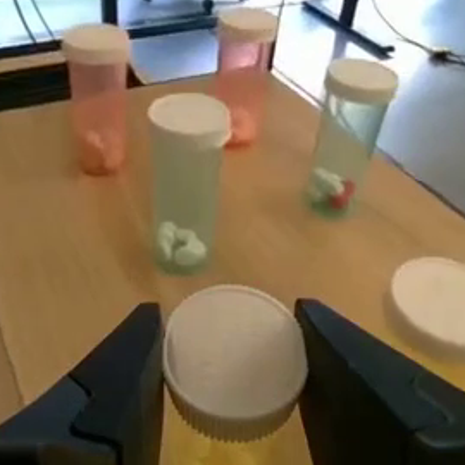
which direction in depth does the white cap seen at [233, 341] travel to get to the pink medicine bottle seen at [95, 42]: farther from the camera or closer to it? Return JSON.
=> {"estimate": "farther"}
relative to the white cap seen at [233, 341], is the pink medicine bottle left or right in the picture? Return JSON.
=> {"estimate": "left"}
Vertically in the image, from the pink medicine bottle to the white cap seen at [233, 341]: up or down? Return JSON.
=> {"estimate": "down"}
